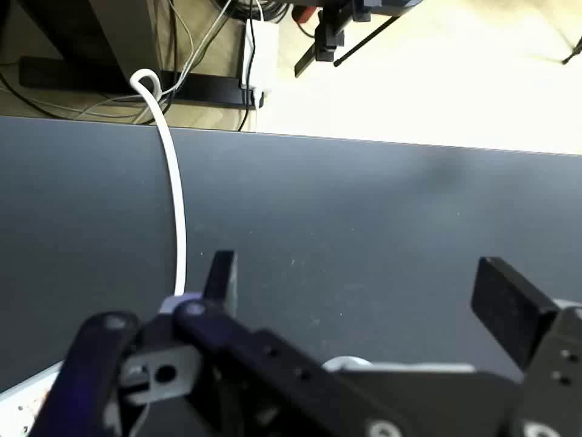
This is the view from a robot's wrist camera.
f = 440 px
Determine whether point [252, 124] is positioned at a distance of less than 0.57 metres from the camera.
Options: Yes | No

No

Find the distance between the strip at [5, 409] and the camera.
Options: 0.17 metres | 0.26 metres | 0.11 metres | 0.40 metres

0.40 metres

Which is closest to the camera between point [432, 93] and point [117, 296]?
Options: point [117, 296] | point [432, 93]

point [117, 296]

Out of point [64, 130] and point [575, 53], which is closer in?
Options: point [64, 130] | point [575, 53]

point [64, 130]

